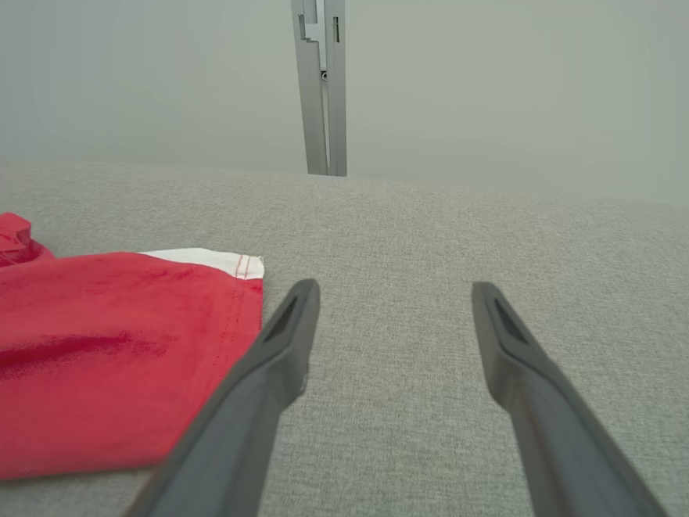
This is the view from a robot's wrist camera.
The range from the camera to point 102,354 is 19.3 cm.
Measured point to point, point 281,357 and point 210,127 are 73.6 cm apart.
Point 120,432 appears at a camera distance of 17.0 cm.
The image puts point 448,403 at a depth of 18.9 cm.
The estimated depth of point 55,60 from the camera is 70.1 cm.
